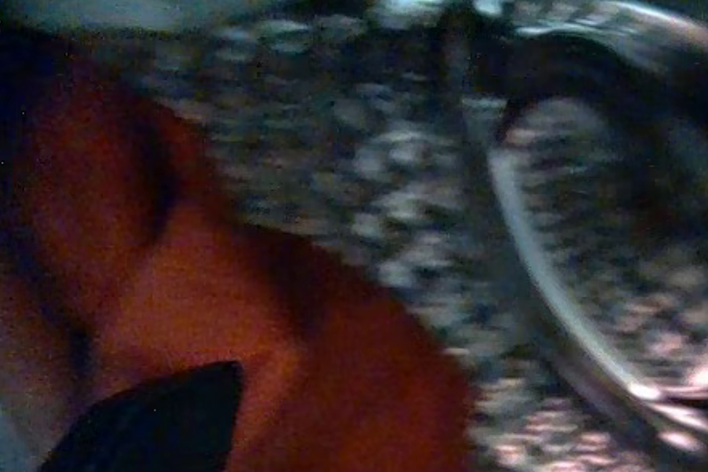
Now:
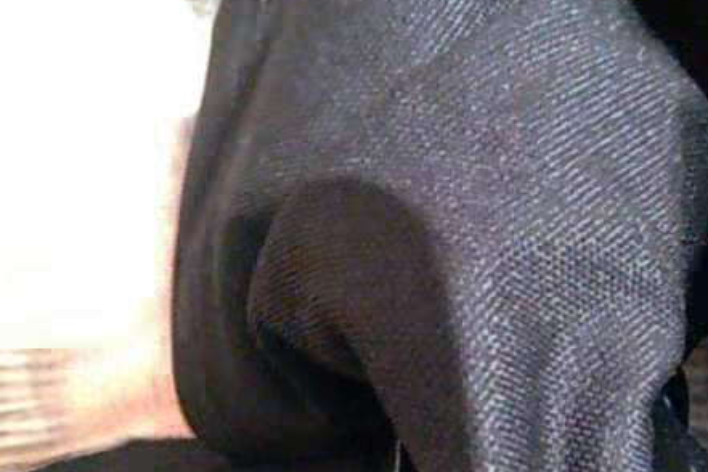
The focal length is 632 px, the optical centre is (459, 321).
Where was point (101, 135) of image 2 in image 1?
out of view
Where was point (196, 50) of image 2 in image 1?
out of view
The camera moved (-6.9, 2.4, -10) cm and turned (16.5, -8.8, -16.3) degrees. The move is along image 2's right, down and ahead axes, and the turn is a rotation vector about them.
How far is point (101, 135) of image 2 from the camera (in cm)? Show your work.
Match in image 1: out of view, so can't triangulate
Depth ≈ 17.1 cm
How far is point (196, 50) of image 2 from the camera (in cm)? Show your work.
Match in image 1: out of view, so can't triangulate
Depth ≈ 17.6 cm
